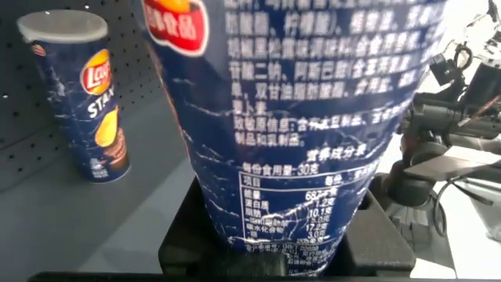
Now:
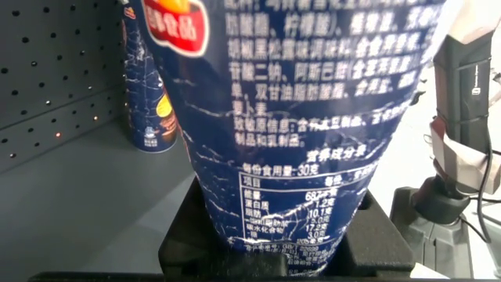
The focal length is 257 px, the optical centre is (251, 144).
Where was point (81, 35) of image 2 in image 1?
[0, 76]
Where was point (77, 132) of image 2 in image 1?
[19, 176]
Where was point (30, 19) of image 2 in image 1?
out of view
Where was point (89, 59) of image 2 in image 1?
[17, 99]
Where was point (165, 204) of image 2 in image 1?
[120, 236]
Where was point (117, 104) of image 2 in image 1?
[62, 139]
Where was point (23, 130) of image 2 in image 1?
out of view
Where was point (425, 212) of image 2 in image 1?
[397, 197]
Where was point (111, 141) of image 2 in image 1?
[60, 179]
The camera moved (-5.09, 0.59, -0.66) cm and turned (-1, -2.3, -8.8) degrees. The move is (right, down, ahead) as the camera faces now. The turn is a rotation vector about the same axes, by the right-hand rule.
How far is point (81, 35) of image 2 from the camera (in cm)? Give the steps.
Match in image 1: (0, 76)
Lens distortion: too large to triangulate
Estimated depth ~ 28.4 cm
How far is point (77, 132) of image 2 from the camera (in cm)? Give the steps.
Match in image 1: (19, 176)
Lens distortion: too large to triangulate
Estimated depth ~ 34.6 cm
